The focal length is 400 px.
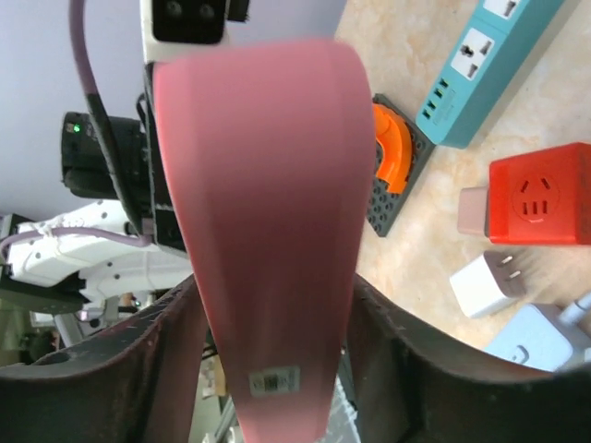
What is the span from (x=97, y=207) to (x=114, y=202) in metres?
0.03

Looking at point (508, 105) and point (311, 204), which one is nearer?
point (311, 204)

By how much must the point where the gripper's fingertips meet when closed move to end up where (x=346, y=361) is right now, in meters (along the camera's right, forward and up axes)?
(0.076, 0.388, -0.167)

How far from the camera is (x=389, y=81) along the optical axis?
48.8 centimetres

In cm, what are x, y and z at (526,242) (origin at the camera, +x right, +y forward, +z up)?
(14.6, 25.3, -1.3)

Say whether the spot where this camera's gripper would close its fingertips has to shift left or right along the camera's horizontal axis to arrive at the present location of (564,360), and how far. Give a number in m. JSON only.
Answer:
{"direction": "right", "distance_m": 0.180}

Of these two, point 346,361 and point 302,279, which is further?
point 346,361

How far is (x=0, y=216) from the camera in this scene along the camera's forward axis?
751 millimetres

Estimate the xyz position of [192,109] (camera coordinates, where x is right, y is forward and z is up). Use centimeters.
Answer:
(-1.5, 5.8, 1.6)

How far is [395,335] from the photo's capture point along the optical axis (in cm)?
8.8

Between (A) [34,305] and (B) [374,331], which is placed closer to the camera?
(B) [374,331]

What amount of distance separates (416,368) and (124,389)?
5.0 centimetres

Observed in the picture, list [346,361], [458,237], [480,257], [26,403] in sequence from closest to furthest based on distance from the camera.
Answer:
1. [26,403]
2. [480,257]
3. [458,237]
4. [346,361]

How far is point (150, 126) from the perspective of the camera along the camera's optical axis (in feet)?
0.69

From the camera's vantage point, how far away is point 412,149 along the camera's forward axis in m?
0.43

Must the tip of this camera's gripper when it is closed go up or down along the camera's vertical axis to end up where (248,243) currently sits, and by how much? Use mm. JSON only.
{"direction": "up", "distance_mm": 18}

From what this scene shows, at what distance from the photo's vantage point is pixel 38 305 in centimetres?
46.0

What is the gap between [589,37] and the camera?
279 mm

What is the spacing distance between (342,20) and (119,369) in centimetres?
64.1

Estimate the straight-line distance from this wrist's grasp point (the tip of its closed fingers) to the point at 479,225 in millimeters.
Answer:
235

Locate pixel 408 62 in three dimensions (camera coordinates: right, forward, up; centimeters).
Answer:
(12.9, 45.9, 18.2)

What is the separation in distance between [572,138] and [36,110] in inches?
28.24

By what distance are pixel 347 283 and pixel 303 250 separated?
0.01m

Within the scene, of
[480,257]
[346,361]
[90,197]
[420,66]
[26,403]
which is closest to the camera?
[26,403]

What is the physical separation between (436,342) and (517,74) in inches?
12.72

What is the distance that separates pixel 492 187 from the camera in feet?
0.91

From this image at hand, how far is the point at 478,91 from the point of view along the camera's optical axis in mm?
334
